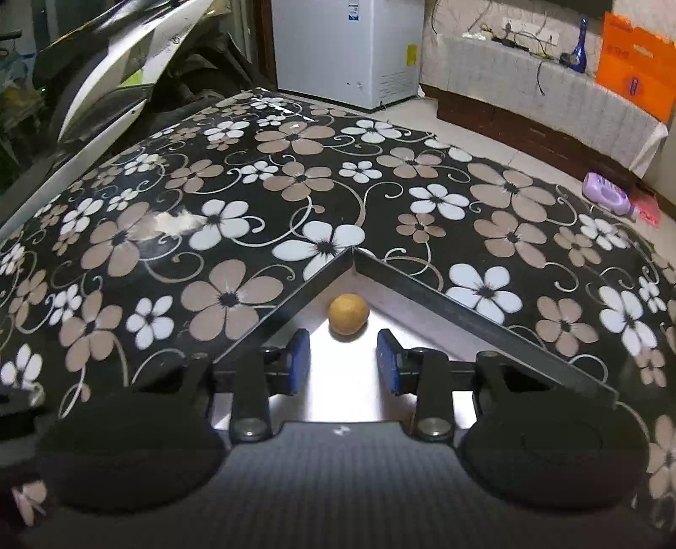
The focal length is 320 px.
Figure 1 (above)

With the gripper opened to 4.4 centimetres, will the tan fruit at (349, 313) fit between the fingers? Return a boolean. True
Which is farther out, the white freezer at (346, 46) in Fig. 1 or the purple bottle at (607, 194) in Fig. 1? The white freezer.
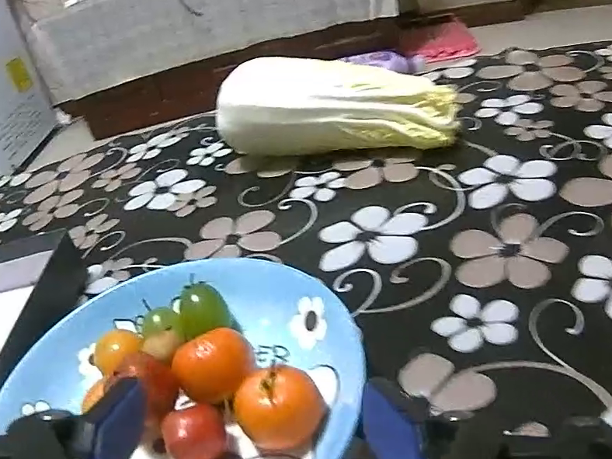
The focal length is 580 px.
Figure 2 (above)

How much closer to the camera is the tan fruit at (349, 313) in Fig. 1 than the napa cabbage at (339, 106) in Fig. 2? 27.1 centimetres.
